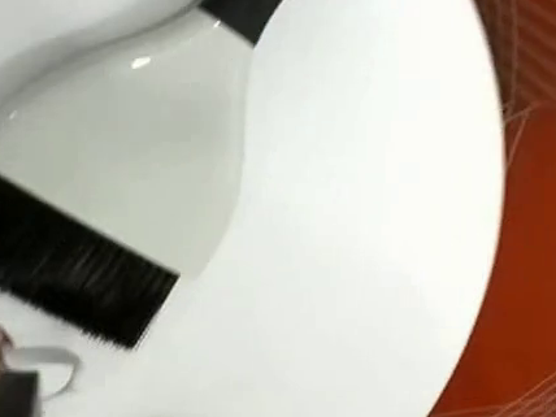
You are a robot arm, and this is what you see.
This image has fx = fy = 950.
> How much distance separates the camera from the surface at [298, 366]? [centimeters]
61.6 centimeters.
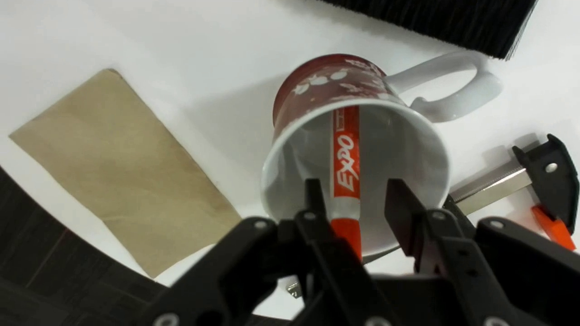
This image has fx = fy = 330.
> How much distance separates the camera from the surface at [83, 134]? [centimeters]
24.1 centimeters.
